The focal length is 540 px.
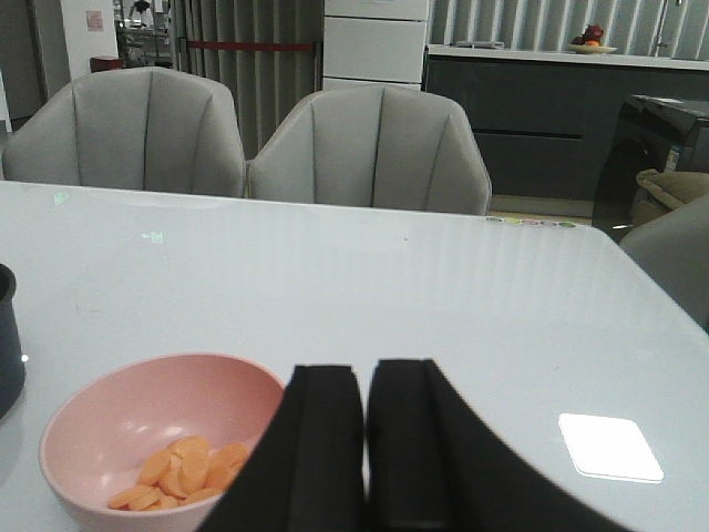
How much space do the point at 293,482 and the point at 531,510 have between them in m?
0.032

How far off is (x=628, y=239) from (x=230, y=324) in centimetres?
57.9

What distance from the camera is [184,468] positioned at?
347 millimetres

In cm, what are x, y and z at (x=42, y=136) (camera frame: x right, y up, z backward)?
(-63.2, 23.5, -109.4)

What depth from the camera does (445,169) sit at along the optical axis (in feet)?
3.510

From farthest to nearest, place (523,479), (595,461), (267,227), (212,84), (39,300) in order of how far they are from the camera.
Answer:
(212,84) → (267,227) → (39,300) → (595,461) → (523,479)

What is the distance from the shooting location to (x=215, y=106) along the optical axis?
112.1cm

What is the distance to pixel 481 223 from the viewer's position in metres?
0.828

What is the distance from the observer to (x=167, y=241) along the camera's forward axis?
0.709 m

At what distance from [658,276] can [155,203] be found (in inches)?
28.77

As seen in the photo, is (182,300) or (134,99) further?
(134,99)

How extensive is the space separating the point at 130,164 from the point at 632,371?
1047 mm

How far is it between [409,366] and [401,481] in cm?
3.4

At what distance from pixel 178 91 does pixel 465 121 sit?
1.973ft

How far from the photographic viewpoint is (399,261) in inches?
26.95

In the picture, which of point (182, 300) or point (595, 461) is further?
point (182, 300)

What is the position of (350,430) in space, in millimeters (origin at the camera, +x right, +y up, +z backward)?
(-1, -29, -89)

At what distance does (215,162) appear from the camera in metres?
1.087

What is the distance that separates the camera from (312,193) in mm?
1136

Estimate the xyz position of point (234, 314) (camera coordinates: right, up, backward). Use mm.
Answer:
(-125, -60, -544)

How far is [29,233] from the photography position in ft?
2.329

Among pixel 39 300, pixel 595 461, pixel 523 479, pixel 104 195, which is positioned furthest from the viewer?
pixel 104 195
